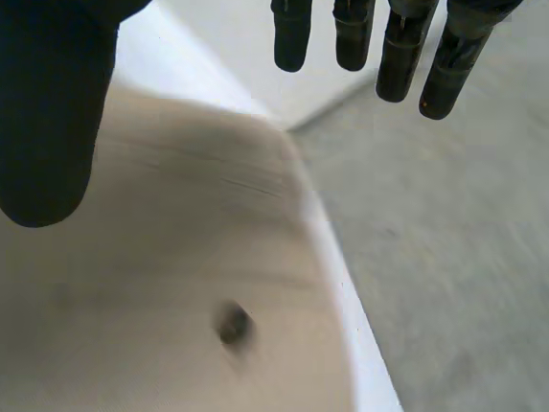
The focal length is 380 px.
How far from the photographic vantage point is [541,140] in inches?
23.30

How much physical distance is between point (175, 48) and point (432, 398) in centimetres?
62.1

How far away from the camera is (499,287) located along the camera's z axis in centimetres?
54.7

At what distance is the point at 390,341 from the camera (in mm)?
603

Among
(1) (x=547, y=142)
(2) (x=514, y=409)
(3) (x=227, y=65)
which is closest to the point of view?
(2) (x=514, y=409)

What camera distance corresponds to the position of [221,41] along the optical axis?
0.692 meters

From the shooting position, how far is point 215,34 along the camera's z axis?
0.678 metres

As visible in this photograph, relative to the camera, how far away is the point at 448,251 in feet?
1.992

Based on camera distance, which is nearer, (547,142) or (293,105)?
(547,142)

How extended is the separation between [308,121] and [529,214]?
501 millimetres

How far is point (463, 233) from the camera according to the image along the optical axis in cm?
60.5

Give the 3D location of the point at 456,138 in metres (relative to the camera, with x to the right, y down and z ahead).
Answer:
(0.329, -0.122, 0.675)

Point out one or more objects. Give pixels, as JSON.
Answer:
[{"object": "small dark button", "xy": [231, 327]}]

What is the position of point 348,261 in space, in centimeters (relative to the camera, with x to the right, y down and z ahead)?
(13.7, 10.2, 70.0)

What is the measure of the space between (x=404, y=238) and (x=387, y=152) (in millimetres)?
185

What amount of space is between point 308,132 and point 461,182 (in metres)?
0.375

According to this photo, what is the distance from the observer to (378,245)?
2.228 feet

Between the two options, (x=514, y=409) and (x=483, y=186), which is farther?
(x=483, y=186)
